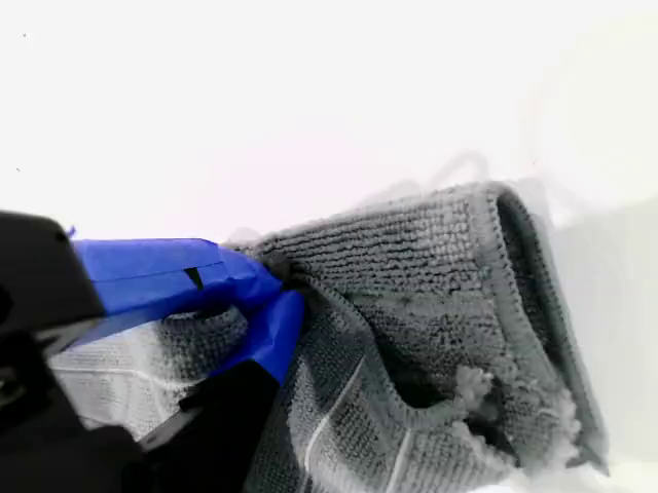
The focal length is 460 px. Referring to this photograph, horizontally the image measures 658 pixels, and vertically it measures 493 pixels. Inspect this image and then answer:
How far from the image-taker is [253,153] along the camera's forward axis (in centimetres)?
14.7

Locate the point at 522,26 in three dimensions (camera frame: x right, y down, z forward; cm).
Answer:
(4.2, -4.9, 10.3)

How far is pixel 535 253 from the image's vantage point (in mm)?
109

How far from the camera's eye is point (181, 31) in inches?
5.81

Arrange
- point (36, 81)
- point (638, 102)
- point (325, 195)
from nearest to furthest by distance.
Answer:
1. point (638, 102)
2. point (325, 195)
3. point (36, 81)

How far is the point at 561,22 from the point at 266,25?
0.252ft

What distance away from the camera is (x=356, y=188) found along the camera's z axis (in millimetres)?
132

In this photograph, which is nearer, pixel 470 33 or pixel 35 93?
pixel 470 33

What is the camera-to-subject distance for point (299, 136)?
13.7cm

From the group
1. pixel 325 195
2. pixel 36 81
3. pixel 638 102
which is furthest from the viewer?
pixel 36 81

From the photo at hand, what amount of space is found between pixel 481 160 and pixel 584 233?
0.094 feet

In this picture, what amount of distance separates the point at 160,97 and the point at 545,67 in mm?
120

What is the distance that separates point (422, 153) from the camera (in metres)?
0.121

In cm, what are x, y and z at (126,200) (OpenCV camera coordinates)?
(-8.0, -1.7, 18.0)

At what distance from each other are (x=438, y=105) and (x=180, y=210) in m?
0.099

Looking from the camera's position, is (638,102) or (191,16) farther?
(191,16)

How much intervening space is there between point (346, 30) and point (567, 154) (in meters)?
0.063

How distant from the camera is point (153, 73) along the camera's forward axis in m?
0.157

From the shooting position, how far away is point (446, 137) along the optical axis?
11.7 cm

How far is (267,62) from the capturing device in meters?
0.136

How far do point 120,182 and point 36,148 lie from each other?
0.053 m

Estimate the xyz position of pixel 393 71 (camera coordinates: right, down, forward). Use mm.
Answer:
(15, -45, 119)

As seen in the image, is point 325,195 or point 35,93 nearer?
point 325,195
